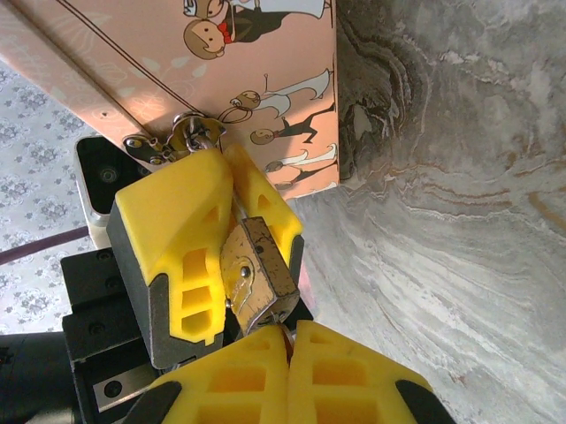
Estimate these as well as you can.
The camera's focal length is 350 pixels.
**Question:** Should a planner that only sees the left half of the picture be able to grasp the hasp at (190,137)?
**Answer:** Yes.

**Question:** Which direction would be a mistaken instruction for sliding from the hasp at (190,137) over to the key at (286,327) in this image, right or left?
**Answer:** Left.

**Question:** A scan reads the image's pixels row by row starting from the bottom. Which does it reach first, the brass padlock at (256,274) or the hasp at (190,137)?
**Answer:** The brass padlock.

